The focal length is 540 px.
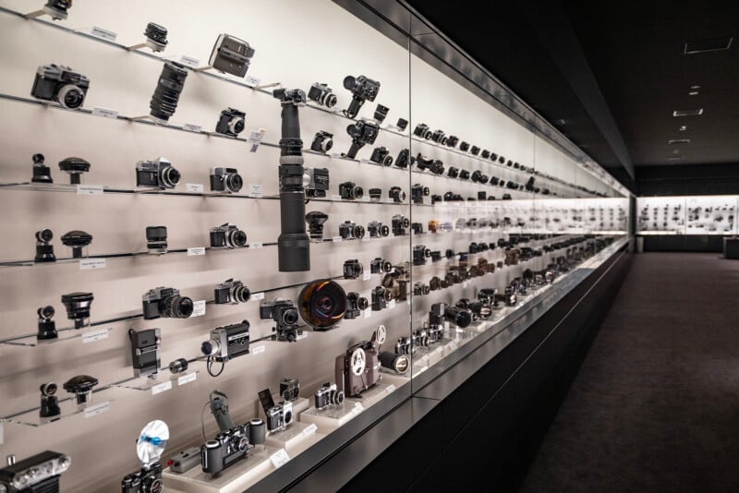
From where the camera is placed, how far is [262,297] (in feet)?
8.45

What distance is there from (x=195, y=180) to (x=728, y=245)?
69.7 ft

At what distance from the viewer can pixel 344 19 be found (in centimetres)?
334

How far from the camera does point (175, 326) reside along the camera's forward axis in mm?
2244

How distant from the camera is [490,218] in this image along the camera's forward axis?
551 cm

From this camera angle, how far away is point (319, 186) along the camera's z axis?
9.20 feet

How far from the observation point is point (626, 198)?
64.8 feet

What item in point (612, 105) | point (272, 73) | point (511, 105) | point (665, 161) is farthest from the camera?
point (665, 161)

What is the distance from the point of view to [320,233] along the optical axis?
286 cm

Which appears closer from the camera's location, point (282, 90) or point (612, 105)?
point (282, 90)

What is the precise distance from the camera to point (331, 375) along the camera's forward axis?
3244 millimetres

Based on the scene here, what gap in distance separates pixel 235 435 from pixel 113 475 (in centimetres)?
46

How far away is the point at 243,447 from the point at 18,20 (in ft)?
5.45

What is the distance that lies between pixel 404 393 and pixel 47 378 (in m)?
1.62

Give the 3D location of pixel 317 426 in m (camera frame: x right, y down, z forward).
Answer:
(-0.25, 0.85, 2.55)

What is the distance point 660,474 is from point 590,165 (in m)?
8.33

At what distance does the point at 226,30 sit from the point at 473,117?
3.14m

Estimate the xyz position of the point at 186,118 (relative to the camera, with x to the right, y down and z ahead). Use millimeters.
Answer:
(-771, -538, 2268)

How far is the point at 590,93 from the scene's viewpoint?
6.74 metres

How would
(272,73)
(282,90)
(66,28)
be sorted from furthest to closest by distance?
(272,73) → (282,90) → (66,28)

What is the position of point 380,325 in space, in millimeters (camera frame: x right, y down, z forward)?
(74, 547, 3734)

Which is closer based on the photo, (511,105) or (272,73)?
(272,73)

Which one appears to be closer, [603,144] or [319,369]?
[319,369]
